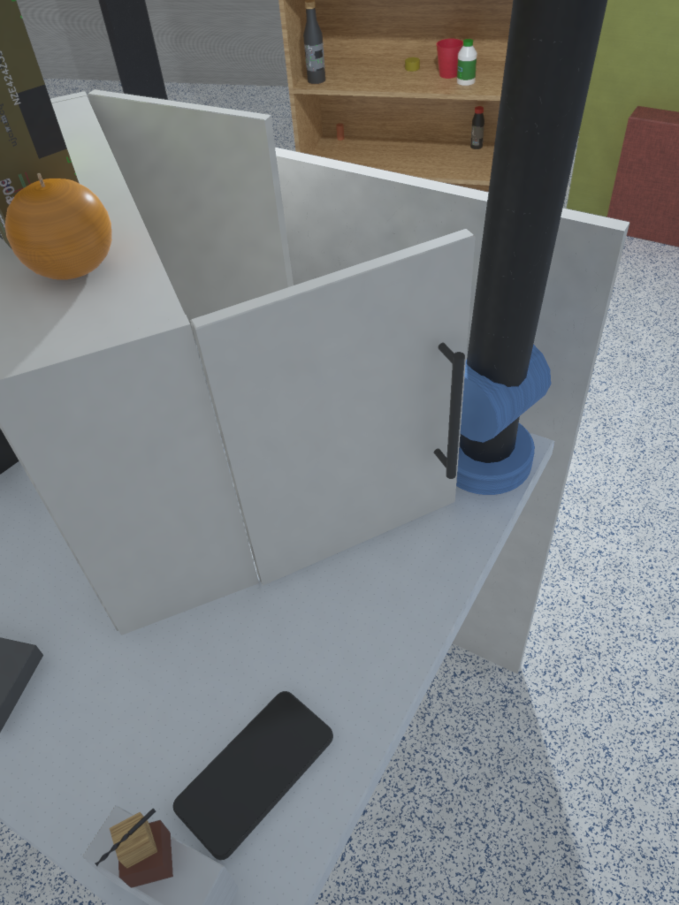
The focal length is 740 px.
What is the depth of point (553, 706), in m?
1.525
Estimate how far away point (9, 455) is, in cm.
97.4
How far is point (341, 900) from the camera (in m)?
1.313
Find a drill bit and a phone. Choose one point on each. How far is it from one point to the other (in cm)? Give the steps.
Drill bit: pixel (127, 835), depth ≈ 54.1 cm
Phone: pixel (252, 774), depth ≈ 68.3 cm
Difference in the image plane ≈ 7.7 cm
Depth difference = 68.3 - 54.1 = 14.2 cm
Straight-line distance = √(difference in the image plane² + depth difference²) = √(7.7² + 14.2²) = 16.2 cm
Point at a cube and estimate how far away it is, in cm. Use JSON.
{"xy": [135, 842], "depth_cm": 54.0}
